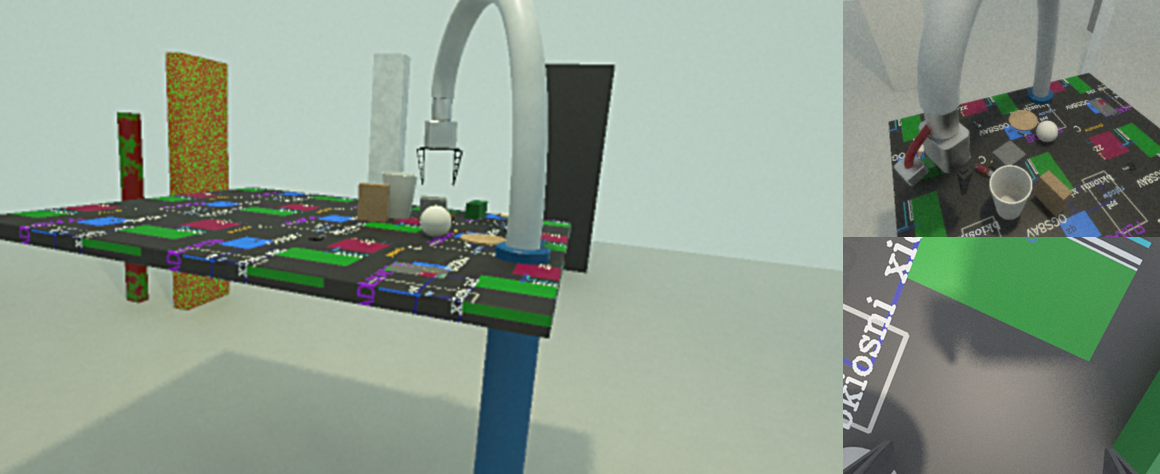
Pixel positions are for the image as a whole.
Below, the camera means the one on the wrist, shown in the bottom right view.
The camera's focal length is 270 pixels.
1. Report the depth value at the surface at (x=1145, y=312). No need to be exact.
roughly 6 in
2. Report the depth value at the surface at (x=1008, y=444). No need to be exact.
roughly 7 in
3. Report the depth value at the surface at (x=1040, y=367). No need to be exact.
roughly 7 in
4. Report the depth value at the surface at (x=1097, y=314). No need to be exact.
roughly 6 in
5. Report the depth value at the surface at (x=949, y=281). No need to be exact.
roughly 6 in
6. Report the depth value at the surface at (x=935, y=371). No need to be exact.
roughly 7 in
